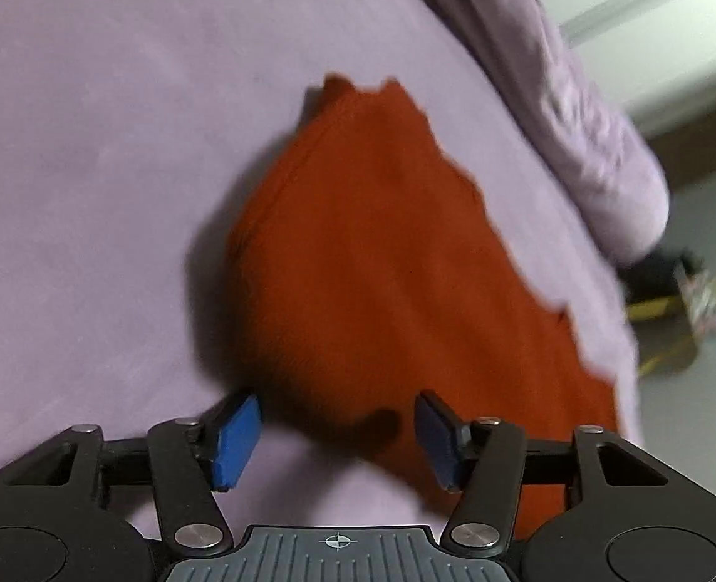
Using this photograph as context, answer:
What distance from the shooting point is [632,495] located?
65mm

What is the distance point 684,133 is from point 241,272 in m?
4.281

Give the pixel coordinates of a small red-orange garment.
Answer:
(385, 274)

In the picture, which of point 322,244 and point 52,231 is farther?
point 322,244

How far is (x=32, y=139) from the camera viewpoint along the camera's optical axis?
120 millimetres

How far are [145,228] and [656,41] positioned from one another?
93.45 inches

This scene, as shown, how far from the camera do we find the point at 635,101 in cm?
186.7

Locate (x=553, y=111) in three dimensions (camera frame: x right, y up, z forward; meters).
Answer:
(0.347, 0.315, 0.740)

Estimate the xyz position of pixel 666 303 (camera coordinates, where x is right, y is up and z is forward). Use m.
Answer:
(1.532, -0.062, 1.981)

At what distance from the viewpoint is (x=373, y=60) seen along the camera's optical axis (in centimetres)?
36.1

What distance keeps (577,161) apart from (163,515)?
902mm

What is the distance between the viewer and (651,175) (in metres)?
0.898

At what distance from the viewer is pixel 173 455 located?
0.277 feet

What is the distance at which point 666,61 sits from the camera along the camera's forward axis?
1677 mm

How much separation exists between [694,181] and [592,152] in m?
2.815

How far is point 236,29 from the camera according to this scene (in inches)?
9.08

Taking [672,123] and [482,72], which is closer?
[482,72]

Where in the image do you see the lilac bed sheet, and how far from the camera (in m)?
(20, 155), 0.115 m

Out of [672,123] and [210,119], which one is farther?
[672,123]
